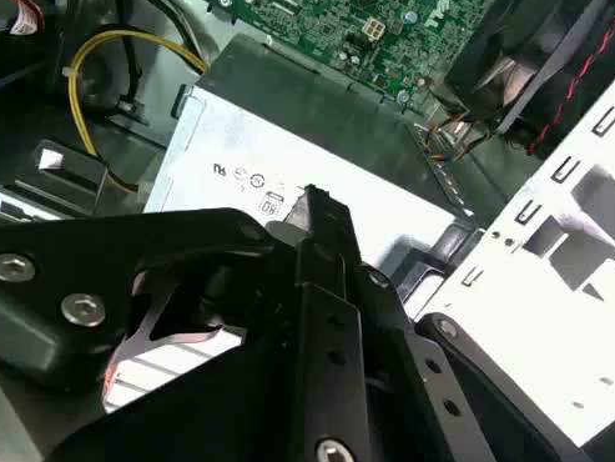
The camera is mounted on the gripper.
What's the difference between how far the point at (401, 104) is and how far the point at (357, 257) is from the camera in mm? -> 207 mm, approximately.
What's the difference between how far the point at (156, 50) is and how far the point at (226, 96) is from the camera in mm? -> 131 mm, approximately.
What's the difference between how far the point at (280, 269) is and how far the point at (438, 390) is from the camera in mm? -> 30 mm, approximately.
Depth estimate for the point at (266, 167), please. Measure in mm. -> Maybe 216 mm.
